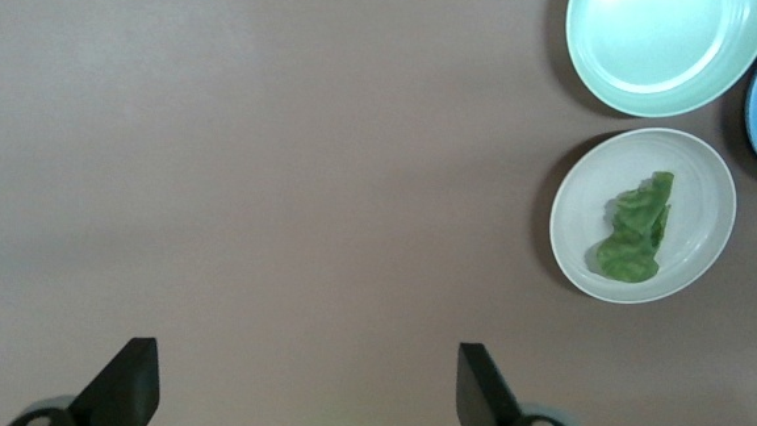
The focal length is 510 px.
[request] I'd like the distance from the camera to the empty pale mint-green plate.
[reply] 50.1 cm.
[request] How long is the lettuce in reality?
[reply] 10.7 cm.
